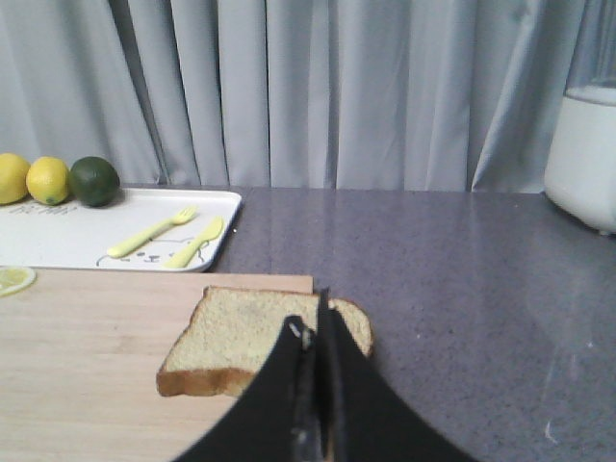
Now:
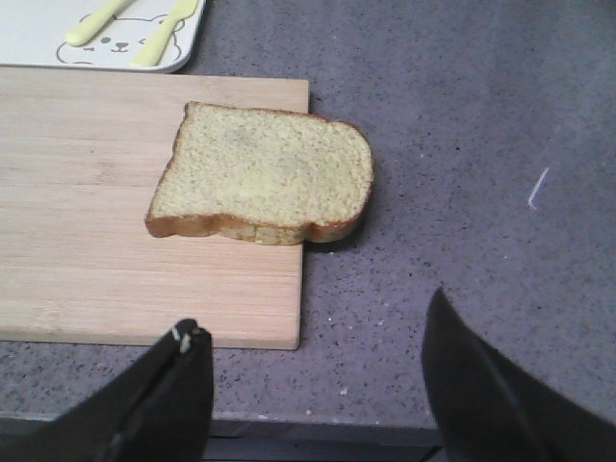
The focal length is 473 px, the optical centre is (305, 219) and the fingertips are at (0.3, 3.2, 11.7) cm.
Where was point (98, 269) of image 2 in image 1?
[103, 423]
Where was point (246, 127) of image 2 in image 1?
[257, 303]
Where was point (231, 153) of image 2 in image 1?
[242, 322]
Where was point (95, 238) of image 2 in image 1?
[104, 397]
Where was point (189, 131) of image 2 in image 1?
[206, 306]
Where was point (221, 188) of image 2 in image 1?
[231, 348]
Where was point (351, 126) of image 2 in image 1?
[351, 302]
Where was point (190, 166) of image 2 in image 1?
[204, 331]
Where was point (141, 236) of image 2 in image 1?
[149, 395]
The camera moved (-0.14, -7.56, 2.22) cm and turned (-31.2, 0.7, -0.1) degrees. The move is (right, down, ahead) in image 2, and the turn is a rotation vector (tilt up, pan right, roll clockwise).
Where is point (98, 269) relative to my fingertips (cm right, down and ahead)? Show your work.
Match in image 1: (103, 423)
Lens distortion: small
Corrected for the turn = (103, 423) rotated by (31.2, -0.7, 0.1) degrees = (111, 154)
Parallax in y = 154 − 269 = -115 px
Pixels from centre = 154 − 219 = -65 px
Depth = (focal length × move down − pixels from centre × move ahead) ÷ parallax = (473 × (-7.56) − (-65) × 2.22) ÷ (-115) = (-3575.88 − (-144.3)) ÷ (-115) = -3431.58 ÷ (-115) = 29.8 cm
Right of the camera ≈ -12.9 cm
Down from the camera ≈ 3.1 cm
From the fingertips = (right, down, depth) − fingertips = (-12.9, 3.1, 29.8) − (0.3, 3.2, 11.7) = (-13.2, -0.1, 18.1) cm
Would closing now pinch that exact spot? no
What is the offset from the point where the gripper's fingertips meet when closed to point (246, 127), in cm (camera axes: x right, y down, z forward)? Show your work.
Match in image 1: (257, 303)
Lens distortion: small
Corrected for the turn = (257, 303) rotated by (31.2, -0.7, 0.1) degrees = (248, 36)
Parallax in y = 36 − 127 = -91 px
Pixels from centre = 36 − 219 = -183 px
Depth = (focal length × move down − pixels from centre × move ahead) ÷ parallax = (473 × (-7.56) − (-183) × 2.22) ÷ (-91) = (-3575.88 − (-406.26)) ÷ (-91) = -3169.62 ÷ (-91) = 34.8 cm
Right of the camera = (x − centre x) × depth ÷ focal length = (246 − 305) × 34.8 ÷ 473 = -4.3 cm
Down from the camera = (y − centre y) × depth ÷ focal length = (127 − 219) × 34.8 ÷ 473 = -6.8 cm
From the fingertips = (right, down, depth) − fingertips = (-4.3, -6.8, 34.8) − (0.3, 3.2, 11.7) = (-4.6, -10.0, 23.1) cm
Would closing now pinch that exact spot? no
